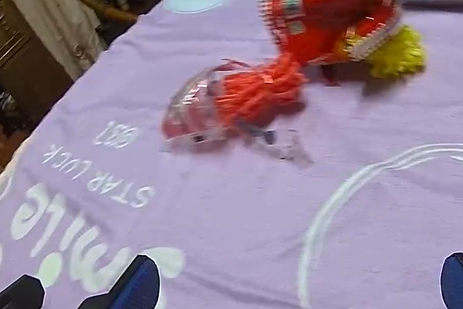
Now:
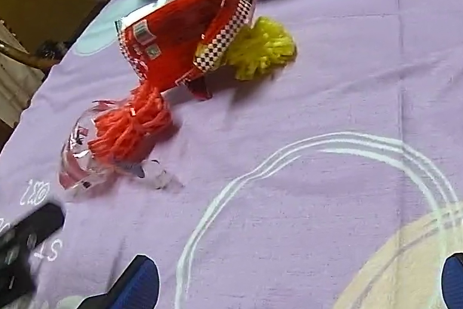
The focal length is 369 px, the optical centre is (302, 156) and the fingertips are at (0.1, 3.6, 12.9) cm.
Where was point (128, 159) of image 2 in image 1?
[250, 123]
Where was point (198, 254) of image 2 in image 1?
[331, 227]
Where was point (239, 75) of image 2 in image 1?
[374, 72]
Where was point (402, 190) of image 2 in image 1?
out of view
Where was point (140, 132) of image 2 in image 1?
[269, 100]
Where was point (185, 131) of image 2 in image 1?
[313, 111]
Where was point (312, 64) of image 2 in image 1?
[439, 79]
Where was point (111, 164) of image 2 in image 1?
[233, 124]
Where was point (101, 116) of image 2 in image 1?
[231, 75]
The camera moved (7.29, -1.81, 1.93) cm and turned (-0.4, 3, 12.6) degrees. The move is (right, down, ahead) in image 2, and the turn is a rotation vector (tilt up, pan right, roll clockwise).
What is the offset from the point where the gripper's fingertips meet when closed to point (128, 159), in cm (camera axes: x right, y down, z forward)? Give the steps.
In image 1: (250, 123)
Lens distortion: too large to triangulate
Depth by eye ≈ 25.7 cm
Right of the camera ≈ -13.2 cm
Down from the camera ≈ 0.2 cm
Offset = (right, down, depth) - fingertips = (-13.2, 0.2, 25.7) - (0.1, 3.6, 12.9) = (-13.3, -3.4, 12.8) cm
If I closed now, would that point be between the fingertips? no
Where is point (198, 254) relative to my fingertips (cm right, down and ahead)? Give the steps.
In image 1: (331, 227)
Lens distortion: small
Corrected for the turn = (331, 227) rotated by (0.4, -3, -12.6) degrees = (326, 218)
Parallax in x = 326 - 198 = 128 px
Pixels from centre = 326 - 302 = 24 px
Depth = (focal length × move right - pixels from centre × move ahead) / parallax = (369 × 7.29 - 24 × 1.93) / 128 = (2690.01 - 46.32) / 128 = 2643.69 / 128 = 20.7 cm
Right of the camera ≈ -6.1 cm
Down from the camera ≈ 5.7 cm
Offset = (right, down, depth) - fingertips = (-6.1, 5.7, 20.7) - (0.1, 3.6, 12.9) = (-6.2, 2.1, 7.8) cm
If I closed now, would that point be between the fingertips? no
